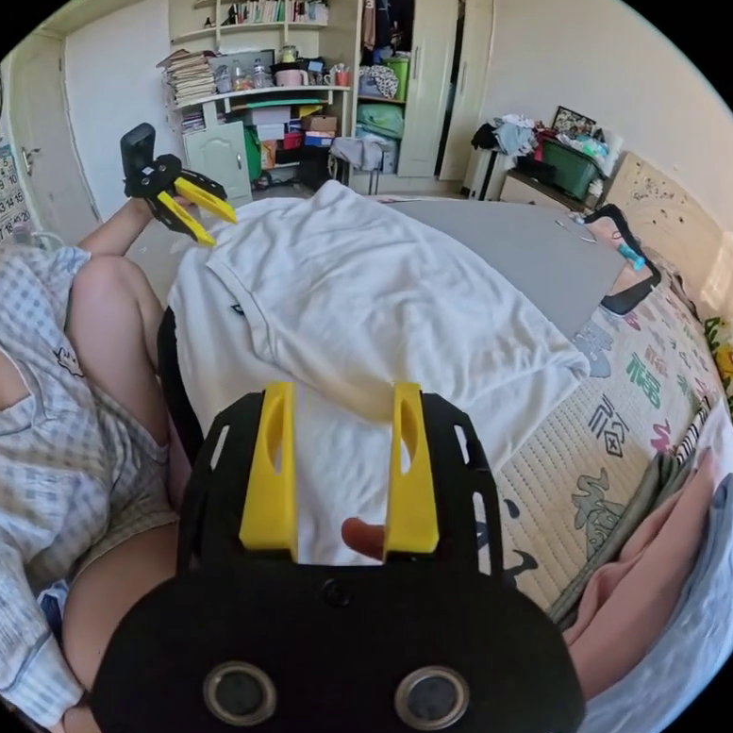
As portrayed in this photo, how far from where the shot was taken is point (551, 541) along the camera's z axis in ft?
0.560

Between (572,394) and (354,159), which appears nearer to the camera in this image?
(572,394)

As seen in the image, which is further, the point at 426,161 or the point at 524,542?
the point at 426,161

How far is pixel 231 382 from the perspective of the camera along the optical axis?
0.737ft

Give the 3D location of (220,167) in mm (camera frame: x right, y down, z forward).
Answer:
(-999, -1461, 1430)

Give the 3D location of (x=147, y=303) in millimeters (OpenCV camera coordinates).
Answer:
(-436, -138, 416)

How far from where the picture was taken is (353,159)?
4.321 ft

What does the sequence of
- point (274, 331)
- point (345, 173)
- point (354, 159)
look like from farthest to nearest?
1. point (345, 173)
2. point (354, 159)
3. point (274, 331)

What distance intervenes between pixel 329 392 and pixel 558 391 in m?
0.261

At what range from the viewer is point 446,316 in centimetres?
28.8

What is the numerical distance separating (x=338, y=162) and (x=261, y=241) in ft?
5.394

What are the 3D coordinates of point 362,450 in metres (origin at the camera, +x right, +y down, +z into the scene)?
(-0.002, 0.066, 0.202)

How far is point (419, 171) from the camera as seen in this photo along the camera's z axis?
2.146m

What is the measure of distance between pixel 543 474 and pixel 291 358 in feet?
0.861

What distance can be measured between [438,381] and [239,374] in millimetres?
185

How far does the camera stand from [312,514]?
17.2cm

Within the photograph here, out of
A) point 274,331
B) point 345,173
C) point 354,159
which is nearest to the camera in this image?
point 274,331

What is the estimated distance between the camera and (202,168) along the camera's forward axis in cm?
136.7

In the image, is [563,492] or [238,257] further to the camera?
[238,257]

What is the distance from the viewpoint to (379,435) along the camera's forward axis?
0.210 metres

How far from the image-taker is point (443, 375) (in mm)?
246

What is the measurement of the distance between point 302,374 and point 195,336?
5.67 inches

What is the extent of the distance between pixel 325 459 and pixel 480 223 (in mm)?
627
